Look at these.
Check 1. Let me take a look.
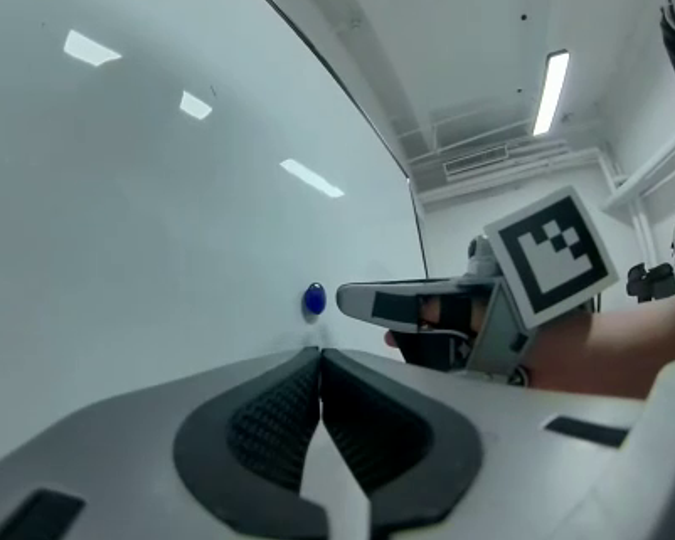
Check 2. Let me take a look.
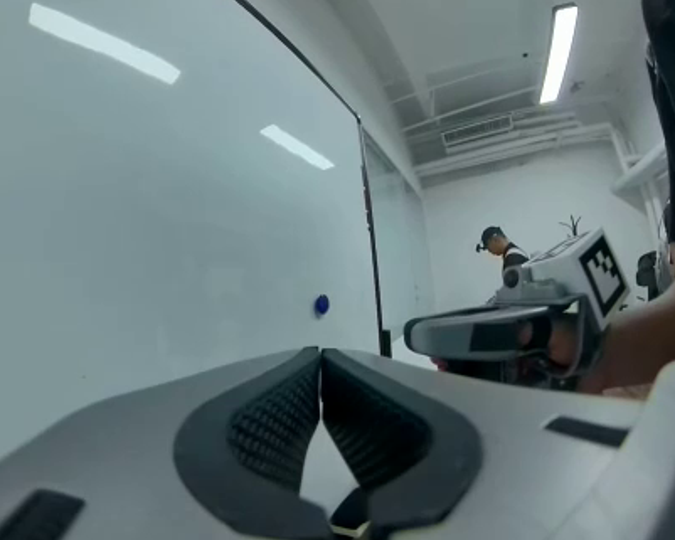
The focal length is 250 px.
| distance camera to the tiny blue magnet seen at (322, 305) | 393 mm |
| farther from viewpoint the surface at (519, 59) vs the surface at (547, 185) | The surface at (547, 185) |
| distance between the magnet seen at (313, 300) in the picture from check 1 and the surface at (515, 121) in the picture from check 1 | 4309 mm |
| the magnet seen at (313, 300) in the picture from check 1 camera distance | 236 mm |
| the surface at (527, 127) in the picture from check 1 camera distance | 2861 mm |
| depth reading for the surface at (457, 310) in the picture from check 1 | 168 mm |
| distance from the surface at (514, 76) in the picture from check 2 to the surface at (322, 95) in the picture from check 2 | 3435 mm |
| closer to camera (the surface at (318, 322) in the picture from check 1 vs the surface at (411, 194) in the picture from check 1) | The surface at (318, 322) in the picture from check 1 |
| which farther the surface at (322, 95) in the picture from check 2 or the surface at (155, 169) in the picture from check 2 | The surface at (322, 95) in the picture from check 2 |
